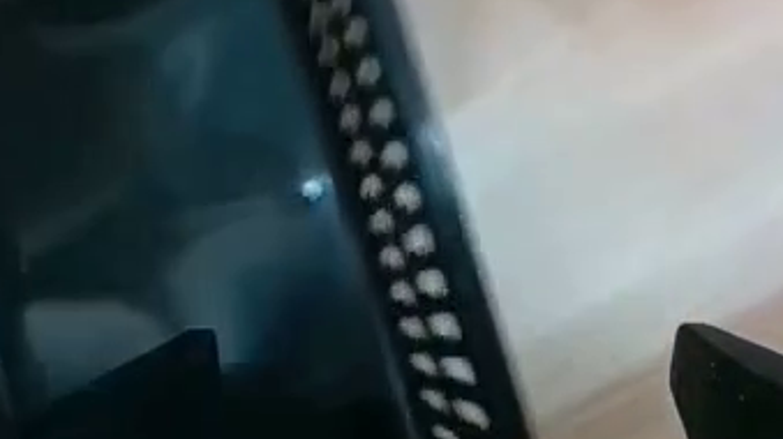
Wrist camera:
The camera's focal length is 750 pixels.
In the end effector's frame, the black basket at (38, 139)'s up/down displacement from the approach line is 20 mm up.
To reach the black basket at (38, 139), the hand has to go left.
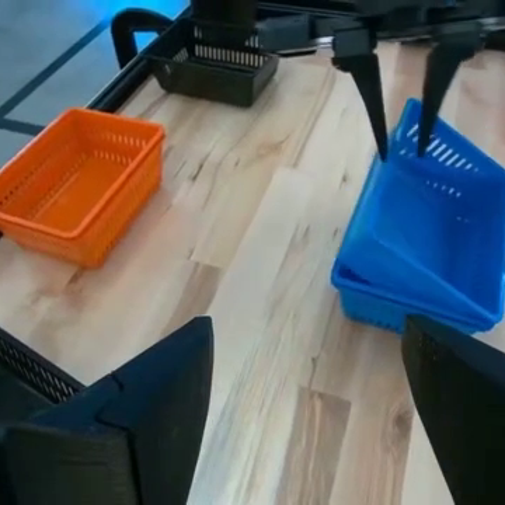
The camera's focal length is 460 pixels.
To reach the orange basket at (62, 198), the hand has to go left.
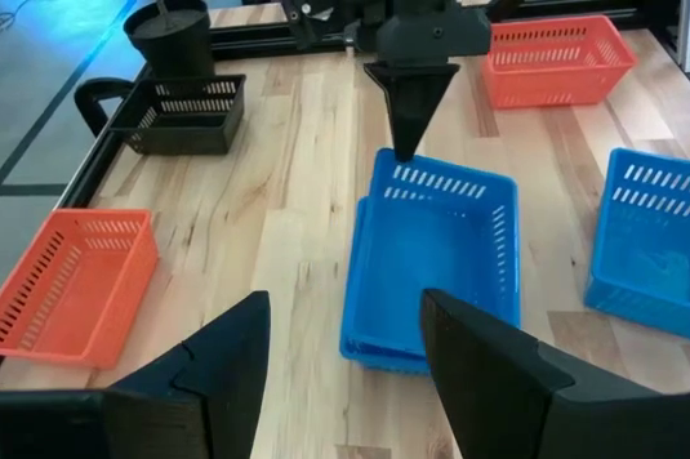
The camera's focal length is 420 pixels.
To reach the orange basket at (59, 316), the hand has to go left.
